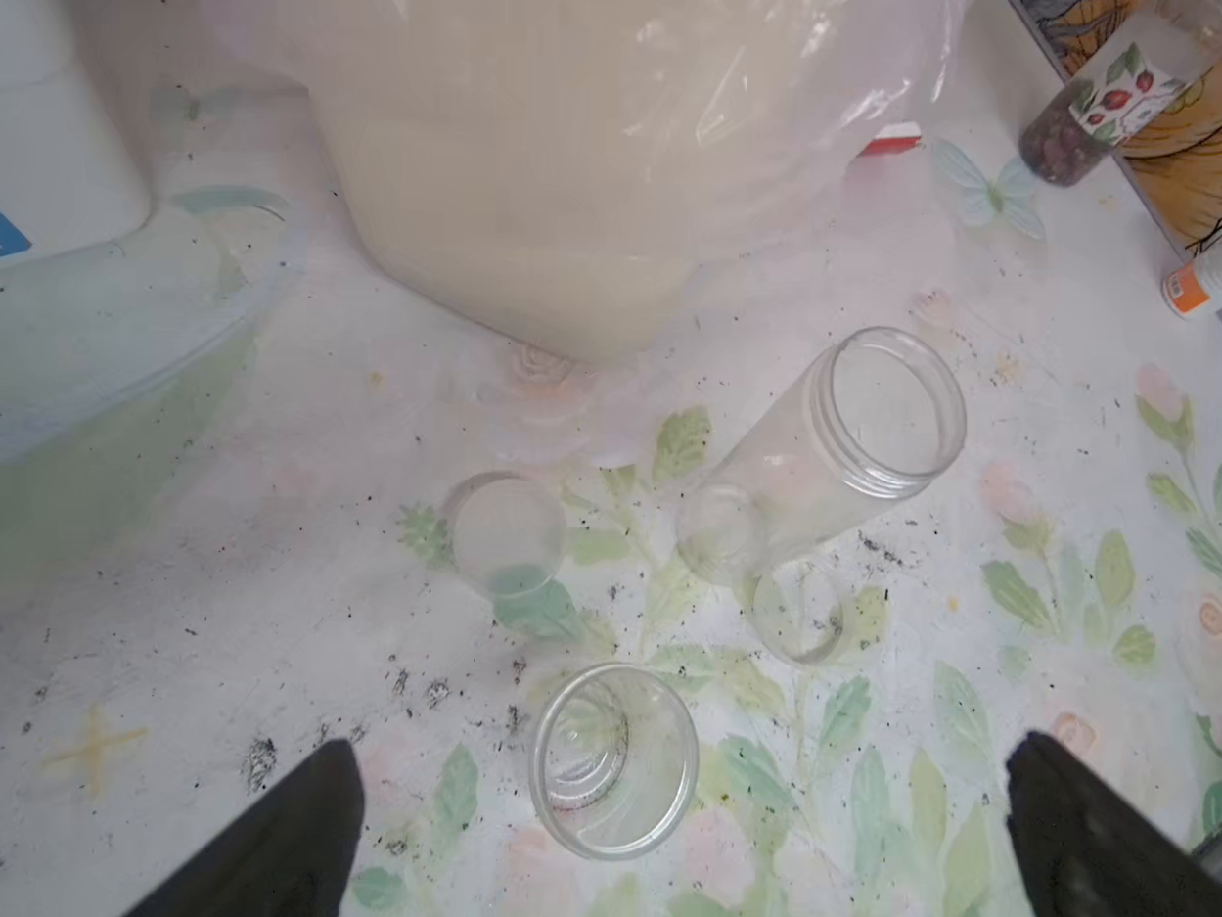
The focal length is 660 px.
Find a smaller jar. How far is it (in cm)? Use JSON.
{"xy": [1207, 11], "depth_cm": 44.0}
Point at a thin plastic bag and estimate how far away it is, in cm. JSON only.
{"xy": [601, 43], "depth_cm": 15.3}
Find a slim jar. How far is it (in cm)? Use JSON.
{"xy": [855, 438], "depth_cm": 20.6}
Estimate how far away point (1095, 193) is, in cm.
59.0
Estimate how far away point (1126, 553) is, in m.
0.45
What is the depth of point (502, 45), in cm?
16.4
